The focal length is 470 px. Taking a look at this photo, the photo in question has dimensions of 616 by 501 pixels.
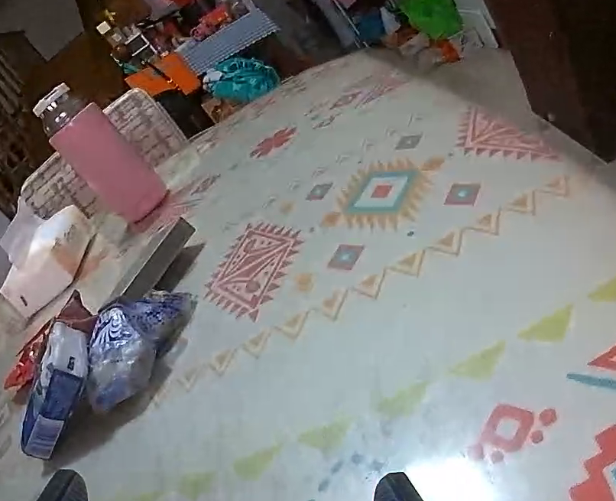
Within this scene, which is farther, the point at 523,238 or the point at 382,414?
the point at 523,238

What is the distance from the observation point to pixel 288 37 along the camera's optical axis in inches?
174.49

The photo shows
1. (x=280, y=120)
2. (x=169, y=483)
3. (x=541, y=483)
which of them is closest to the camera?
(x=541, y=483)

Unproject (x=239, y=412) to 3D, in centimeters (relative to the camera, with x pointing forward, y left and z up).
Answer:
(19.8, 3.0, -7.2)

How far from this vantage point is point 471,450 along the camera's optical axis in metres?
0.132

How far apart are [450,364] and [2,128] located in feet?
14.986

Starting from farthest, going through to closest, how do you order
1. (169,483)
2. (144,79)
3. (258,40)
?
1. (258,40)
2. (144,79)
3. (169,483)

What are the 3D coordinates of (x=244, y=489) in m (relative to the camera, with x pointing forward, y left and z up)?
(0.161, 0.023, -0.091)

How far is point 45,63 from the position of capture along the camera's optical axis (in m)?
4.032

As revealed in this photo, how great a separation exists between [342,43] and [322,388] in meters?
4.163

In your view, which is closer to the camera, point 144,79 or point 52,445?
point 52,445

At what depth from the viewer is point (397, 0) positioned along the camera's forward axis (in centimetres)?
342.4

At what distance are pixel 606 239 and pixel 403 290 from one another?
0.313 ft

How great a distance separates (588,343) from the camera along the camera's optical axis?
0.139 m

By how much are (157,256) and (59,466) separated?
0.536ft

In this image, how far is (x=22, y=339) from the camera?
1.536ft

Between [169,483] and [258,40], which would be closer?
[169,483]

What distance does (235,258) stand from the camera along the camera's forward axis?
313 millimetres

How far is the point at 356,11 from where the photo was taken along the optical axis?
11.680ft

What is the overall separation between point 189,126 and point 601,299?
2.782 m

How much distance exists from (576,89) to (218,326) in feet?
4.736

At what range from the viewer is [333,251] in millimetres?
260

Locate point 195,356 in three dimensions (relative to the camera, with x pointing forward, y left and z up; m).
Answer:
(0.250, 0.062, -0.058)
